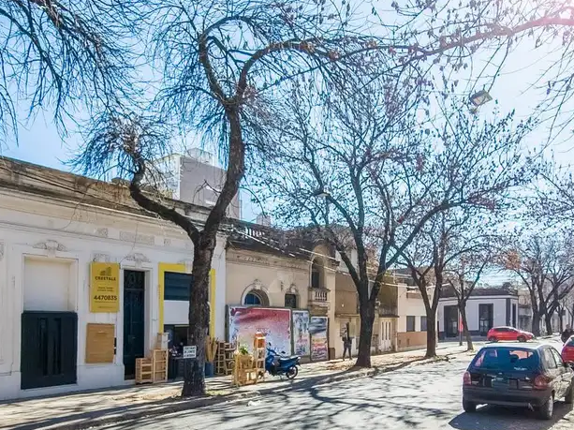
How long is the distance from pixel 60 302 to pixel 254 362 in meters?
5.75

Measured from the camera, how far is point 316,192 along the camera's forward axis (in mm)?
24433

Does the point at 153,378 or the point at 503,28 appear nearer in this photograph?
the point at 503,28

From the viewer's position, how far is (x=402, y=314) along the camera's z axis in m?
42.1

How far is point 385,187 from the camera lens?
25.4 meters

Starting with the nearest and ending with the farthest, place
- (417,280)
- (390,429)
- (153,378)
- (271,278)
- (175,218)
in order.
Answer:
1. (390,429)
2. (175,218)
3. (153,378)
4. (271,278)
5. (417,280)

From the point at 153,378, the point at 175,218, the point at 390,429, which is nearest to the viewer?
the point at 390,429

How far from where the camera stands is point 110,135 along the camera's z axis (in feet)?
50.2

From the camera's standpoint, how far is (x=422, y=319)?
47639 mm

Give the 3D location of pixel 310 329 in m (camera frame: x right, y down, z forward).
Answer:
(1.07, 5.22, 28.36)

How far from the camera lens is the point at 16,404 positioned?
14.2 meters

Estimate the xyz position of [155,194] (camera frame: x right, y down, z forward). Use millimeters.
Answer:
(-3850, -594, 18476)

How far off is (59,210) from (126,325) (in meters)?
4.46

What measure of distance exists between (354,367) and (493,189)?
8798 mm

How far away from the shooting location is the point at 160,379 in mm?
19334

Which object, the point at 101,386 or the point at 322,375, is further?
the point at 322,375

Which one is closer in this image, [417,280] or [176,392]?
[176,392]

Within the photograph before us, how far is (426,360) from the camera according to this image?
31260 mm

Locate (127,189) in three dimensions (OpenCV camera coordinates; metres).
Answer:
(-4.85, -0.76, 19.16)

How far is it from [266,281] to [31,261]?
11.3m

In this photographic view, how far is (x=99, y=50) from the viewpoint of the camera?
10198mm

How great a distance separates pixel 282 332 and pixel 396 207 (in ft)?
24.5

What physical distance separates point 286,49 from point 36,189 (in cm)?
760
